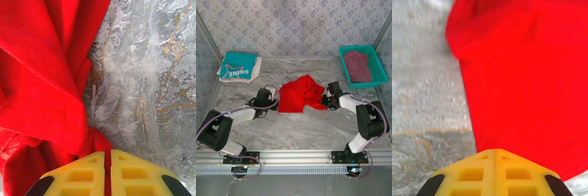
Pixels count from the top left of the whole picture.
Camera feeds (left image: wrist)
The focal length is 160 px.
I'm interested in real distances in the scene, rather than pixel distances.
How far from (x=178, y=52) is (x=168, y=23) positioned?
0.054ft

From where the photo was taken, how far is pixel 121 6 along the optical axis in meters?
0.094

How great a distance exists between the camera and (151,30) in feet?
0.290

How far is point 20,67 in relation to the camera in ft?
0.304

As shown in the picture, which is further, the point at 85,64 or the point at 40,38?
the point at 85,64

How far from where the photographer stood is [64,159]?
10.8 cm

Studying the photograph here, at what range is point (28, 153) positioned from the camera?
0.113m

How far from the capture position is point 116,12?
0.096 metres

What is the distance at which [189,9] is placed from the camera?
80mm

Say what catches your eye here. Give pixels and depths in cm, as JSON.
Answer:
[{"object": "grey marble-pattern desk", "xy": [170, 81], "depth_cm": 8.7}]

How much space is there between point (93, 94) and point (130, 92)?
0.025 m

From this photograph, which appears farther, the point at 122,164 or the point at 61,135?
the point at 61,135

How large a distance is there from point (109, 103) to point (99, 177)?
0.049 m

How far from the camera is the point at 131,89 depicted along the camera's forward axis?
0.096m

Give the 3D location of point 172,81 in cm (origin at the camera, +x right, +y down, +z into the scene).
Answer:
(4.1, -0.9, 8.6)

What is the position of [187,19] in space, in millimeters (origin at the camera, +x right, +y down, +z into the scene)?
(47, -41, 81)
